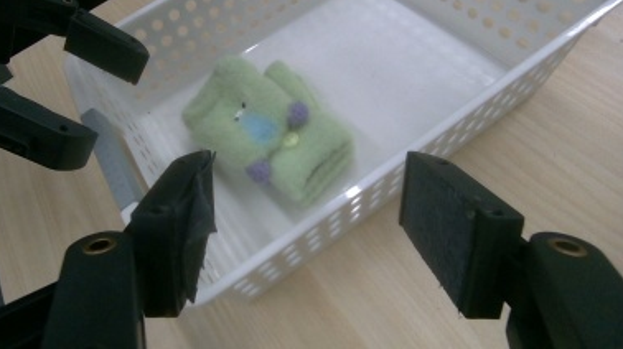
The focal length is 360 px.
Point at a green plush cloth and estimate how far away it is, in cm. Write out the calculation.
Position in the image: (254, 116)
Opposite edges: (208, 80), (339, 174)
Apparent span = √((339 − 208)² + (174 − 80)²) = 161 px
True span ≈ 11.4 cm
Distance = focal length × true span ÷ apparent span = 360 × 11.4 ÷ 161 = 25.5 cm
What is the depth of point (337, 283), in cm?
22.3
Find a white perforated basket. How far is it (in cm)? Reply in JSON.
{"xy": [422, 45], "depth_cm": 30.0}
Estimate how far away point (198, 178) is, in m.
0.085
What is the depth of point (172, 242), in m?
0.068
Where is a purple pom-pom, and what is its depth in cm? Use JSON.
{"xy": [297, 114], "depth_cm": 23.2}
